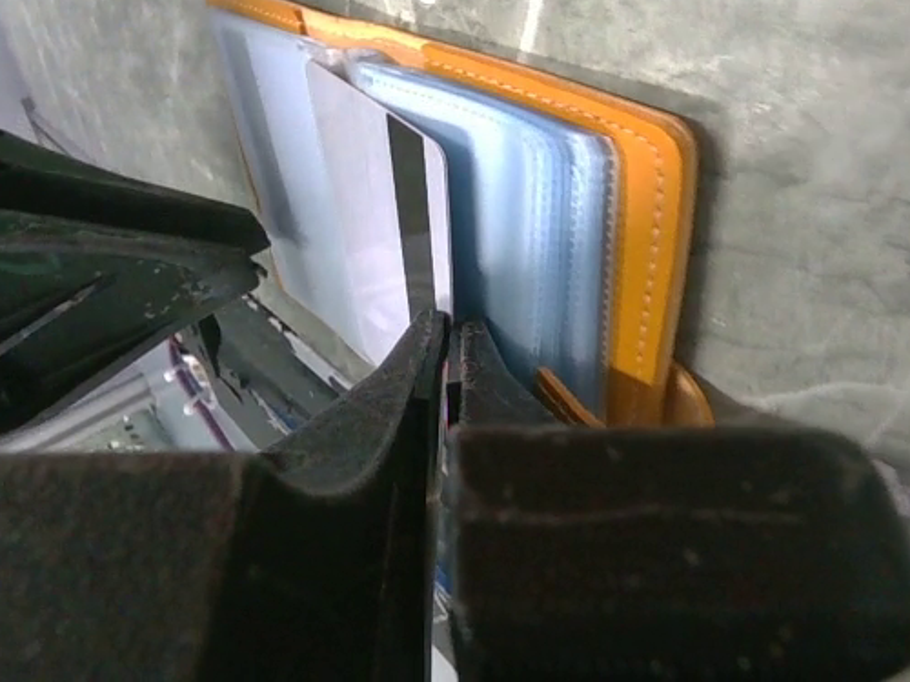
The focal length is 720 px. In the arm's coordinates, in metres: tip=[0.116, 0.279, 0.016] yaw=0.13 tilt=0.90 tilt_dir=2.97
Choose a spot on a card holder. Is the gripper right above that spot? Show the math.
Card holder: at (652, 140)
Spot straight below the gripper: (494, 305)
Offset right in the image ≈ 0.036 m
Offset up in the image ≈ 0.057 m
Image right, in the arm's axes = (cos(yaw), sin(yaw)) = (cos(0.13), sin(0.13)) = (0.992, 0.130)
Image up, in the arm's axes = (-sin(yaw), cos(yaw)) = (-0.130, 0.992)
Move = offset right × image right + offset up × image up = 0.036 × (0.992, 0.130) + 0.057 × (-0.130, 0.992) = (0.028, 0.061) m
Goal = tip + move = (0.116, 0.279) + (0.028, 0.061) = (0.144, 0.340) m
Length of the move = √(0.028² + 0.061²) = 0.067 m
Lined up (within 0.02 m)? 0.067 ≥ 0.02, so no
